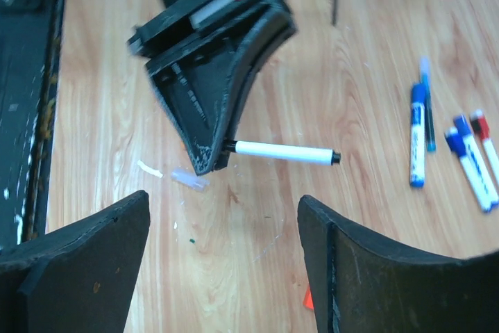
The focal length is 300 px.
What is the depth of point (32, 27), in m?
0.385
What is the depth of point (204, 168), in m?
0.217
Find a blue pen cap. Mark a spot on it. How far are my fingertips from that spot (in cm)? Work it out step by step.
Where the fingertips would meet: at (223, 200), depth ≈ 14.9 cm
Blue pen cap: at (453, 138), depth ≈ 38.0 cm
Ahead = object depth - fingertip depth = 38.0 - 14.9 = 23.1 cm
Right of the fingertips ≈ 28.7 cm
Down from the fingertips ≈ -5.1 cm
Distance = sqrt(ahead^2 + right^2 + down^2) = sqrt(23.1^2 + 28.7^2 + (-5.1)^2) = 37.2 cm
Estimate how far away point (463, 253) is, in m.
0.347
